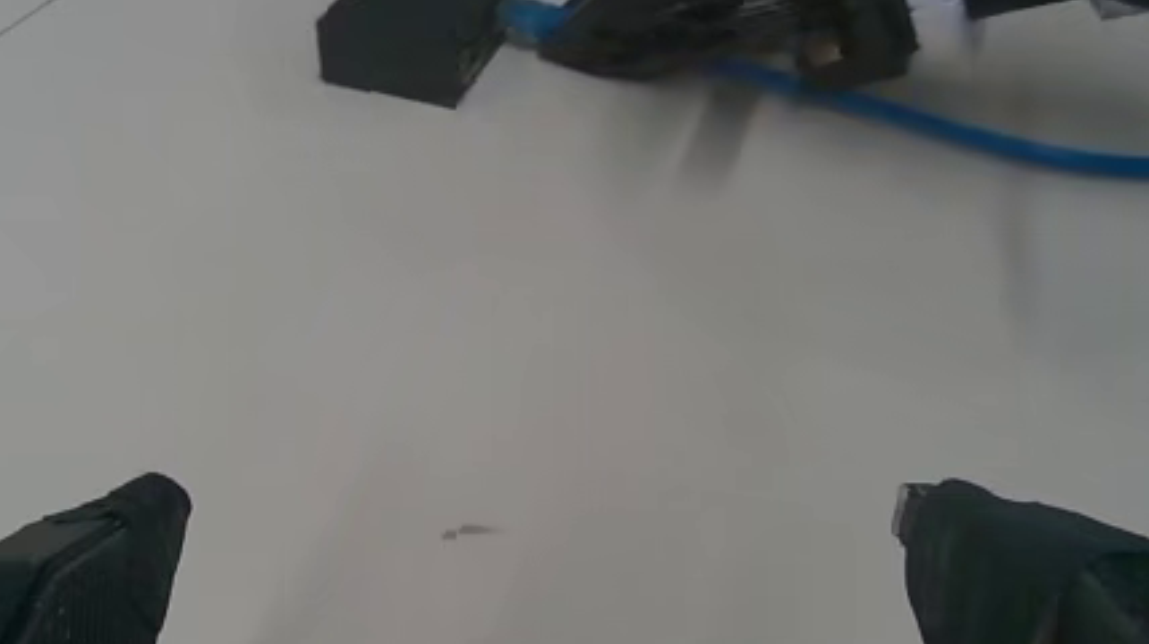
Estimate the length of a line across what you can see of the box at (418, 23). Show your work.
Real size: about 5.3 cm
Edges: (329, 6), (505, 40)
Apparent size = sqrt((505 - 329)^2 + (40 - 6)^2) = 179 px
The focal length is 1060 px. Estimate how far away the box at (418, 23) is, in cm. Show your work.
Distance = focal length * real size / apparent size = 1060 * 5.3 / 179 = 31.4 cm
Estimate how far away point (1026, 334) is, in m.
0.236
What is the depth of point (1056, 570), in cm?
7.4
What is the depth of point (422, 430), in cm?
22.0
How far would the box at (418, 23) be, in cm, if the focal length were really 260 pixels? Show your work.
Distance = focal length * real size / apparent size = 260 * 5.3 / 179 = 7.7 cm
